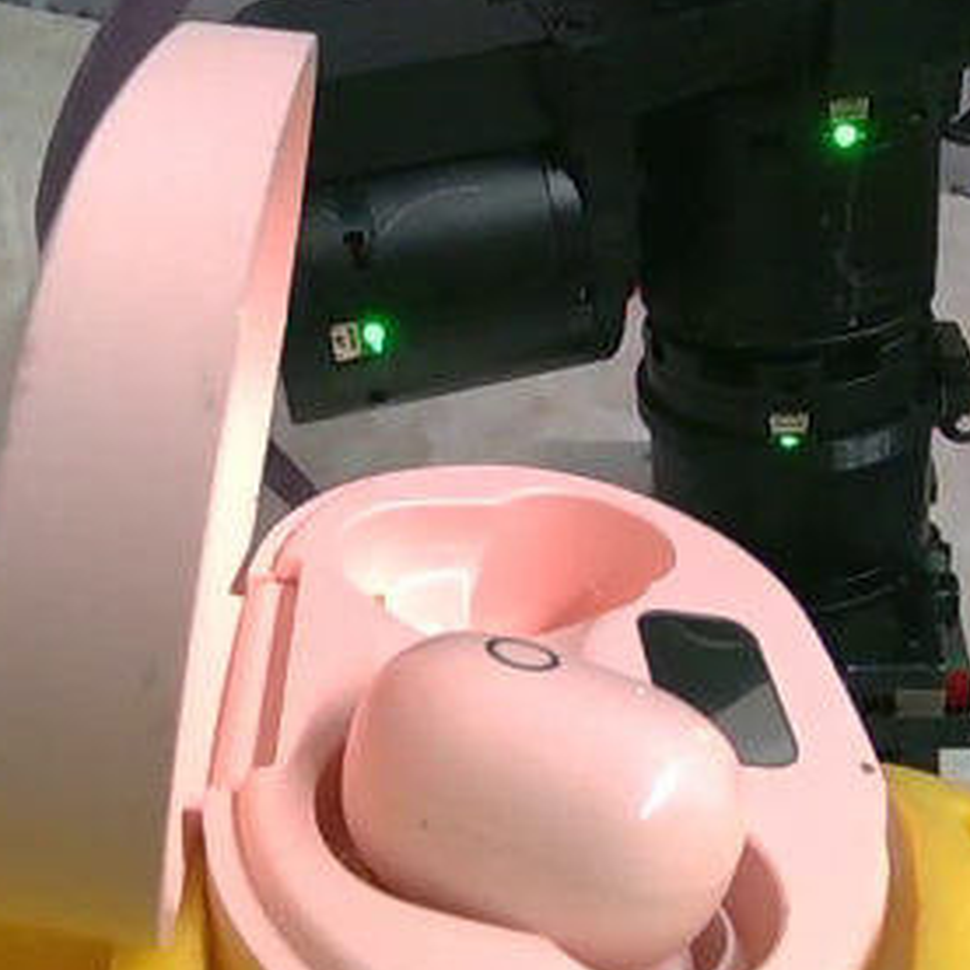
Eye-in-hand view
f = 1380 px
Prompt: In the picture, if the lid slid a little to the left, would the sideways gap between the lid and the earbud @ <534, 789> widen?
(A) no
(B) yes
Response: (B) yes

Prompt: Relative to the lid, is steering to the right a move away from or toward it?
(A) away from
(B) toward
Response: (A) away from

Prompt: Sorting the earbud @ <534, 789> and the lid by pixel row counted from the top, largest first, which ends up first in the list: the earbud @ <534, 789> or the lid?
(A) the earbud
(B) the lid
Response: (A) the earbud

